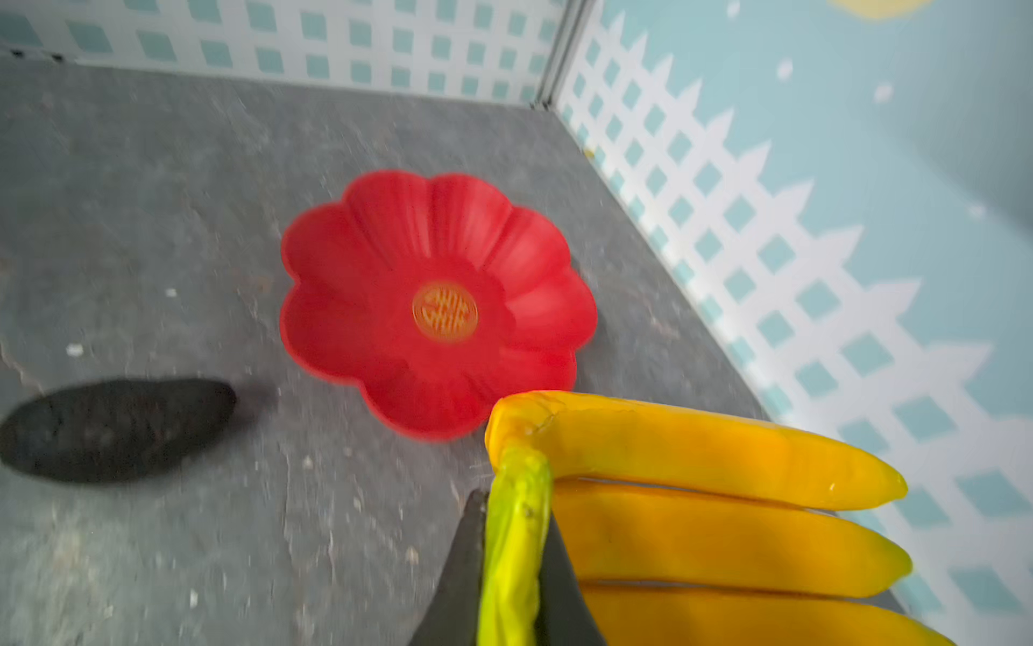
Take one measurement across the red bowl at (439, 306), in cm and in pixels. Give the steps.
True size ≈ 25.1 cm
Edges: (292, 357), (564, 240)
Apparent size = √((564 − 292)² + (357 − 240)²) = 296 px
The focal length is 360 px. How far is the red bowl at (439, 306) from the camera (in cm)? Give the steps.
Depth = focal length × true size ÷ apparent size = 360 × 25.1 ÷ 296 = 30.5 cm
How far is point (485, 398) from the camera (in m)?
0.281
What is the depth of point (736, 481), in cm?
16.6
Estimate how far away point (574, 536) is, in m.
0.145
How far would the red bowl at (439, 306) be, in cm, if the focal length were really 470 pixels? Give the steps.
Depth = focal length × true size ÷ apparent size = 470 × 25.1 ÷ 296 = 39.9 cm
